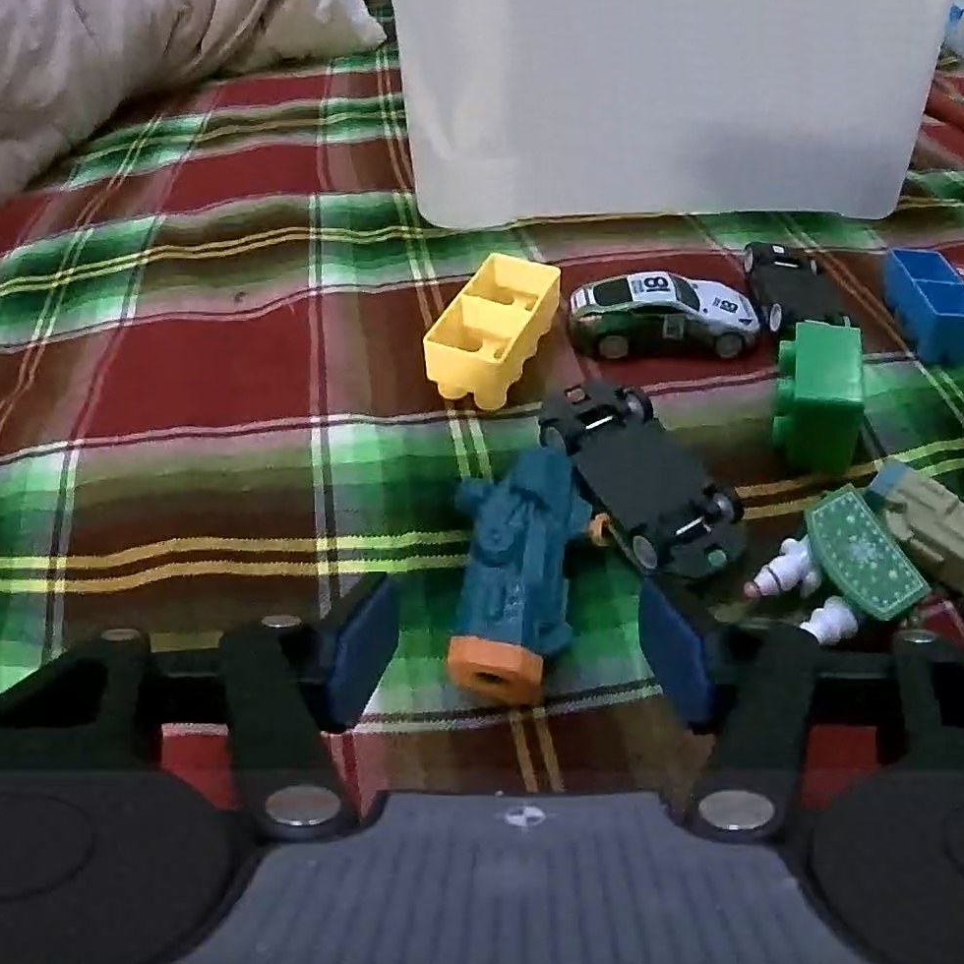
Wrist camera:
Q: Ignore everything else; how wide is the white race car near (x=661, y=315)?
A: 0.028 metres
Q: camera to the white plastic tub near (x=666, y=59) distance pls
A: 0.263 metres
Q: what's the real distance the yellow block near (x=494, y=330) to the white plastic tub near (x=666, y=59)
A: 0.143 metres
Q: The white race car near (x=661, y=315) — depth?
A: 0.229 metres
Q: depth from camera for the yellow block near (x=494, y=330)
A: 0.214 metres
